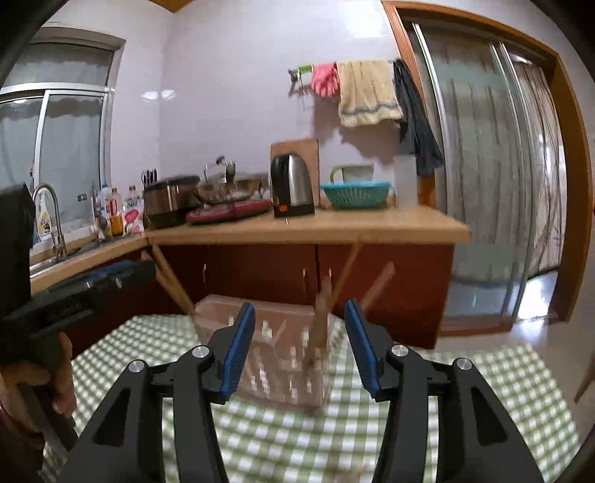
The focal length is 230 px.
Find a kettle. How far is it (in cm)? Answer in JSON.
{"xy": [290, 175], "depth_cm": 72.1}
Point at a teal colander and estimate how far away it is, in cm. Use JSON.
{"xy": [362, 193], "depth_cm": 78.2}
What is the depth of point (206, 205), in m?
0.957
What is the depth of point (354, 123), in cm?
89.4
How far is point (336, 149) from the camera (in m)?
1.021
